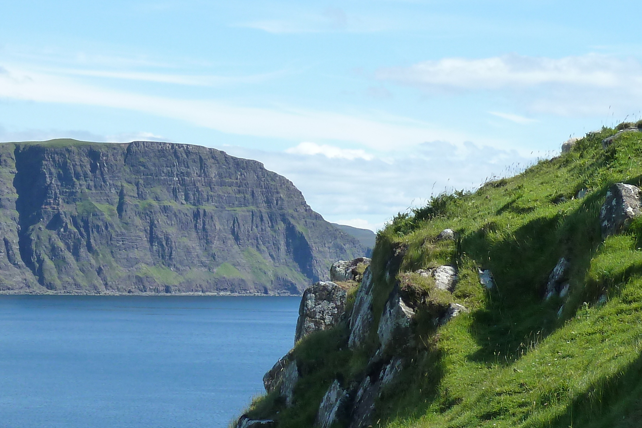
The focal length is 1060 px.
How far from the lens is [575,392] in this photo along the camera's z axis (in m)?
19.4

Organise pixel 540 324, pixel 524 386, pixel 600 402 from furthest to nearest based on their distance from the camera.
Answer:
pixel 540 324
pixel 524 386
pixel 600 402

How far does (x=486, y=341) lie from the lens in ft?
89.2

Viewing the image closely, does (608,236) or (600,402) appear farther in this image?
(608,236)

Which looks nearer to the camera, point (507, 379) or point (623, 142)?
point (507, 379)

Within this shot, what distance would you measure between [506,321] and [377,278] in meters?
7.12

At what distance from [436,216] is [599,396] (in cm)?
1936

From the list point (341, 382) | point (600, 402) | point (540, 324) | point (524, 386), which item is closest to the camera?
point (600, 402)

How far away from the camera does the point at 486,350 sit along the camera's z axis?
26611 mm

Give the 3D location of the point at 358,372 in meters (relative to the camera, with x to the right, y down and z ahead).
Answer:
(1.09, 4.72, 31.21)

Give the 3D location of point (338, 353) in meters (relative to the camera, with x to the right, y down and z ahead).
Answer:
(0.59, 4.72, 35.38)

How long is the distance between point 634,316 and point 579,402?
4629 mm

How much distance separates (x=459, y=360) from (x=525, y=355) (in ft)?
7.75

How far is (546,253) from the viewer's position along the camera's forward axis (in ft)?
99.1

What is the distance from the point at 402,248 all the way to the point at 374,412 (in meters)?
7.53

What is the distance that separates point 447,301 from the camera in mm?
29032

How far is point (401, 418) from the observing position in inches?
992

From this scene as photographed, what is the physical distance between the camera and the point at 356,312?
35462 millimetres

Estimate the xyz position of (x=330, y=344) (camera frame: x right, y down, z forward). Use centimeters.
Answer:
(32, 454, 3664)

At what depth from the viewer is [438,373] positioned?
26.1 meters

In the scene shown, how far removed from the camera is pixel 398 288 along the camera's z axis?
30371 mm

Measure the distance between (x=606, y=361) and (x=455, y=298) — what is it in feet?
30.3

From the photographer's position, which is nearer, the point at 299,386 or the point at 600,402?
the point at 600,402
